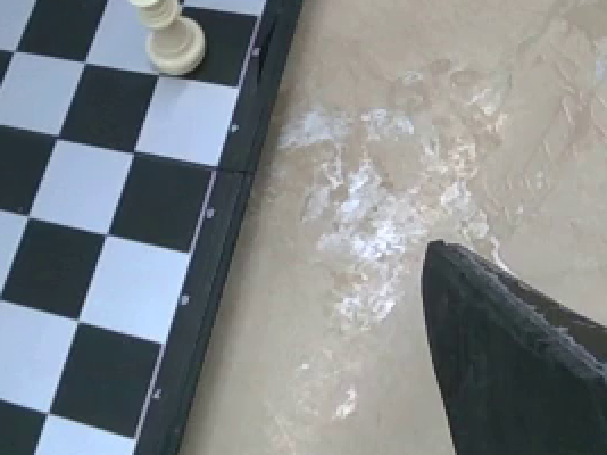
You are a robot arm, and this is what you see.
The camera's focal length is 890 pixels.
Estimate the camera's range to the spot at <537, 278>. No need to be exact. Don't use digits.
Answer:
three hundred forty-seven millimetres
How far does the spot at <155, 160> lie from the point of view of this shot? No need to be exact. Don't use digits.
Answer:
three hundred fifty-seven millimetres
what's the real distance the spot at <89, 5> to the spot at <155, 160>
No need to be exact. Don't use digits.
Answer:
eighty-six millimetres
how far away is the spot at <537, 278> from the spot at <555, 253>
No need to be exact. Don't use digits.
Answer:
twelve millimetres
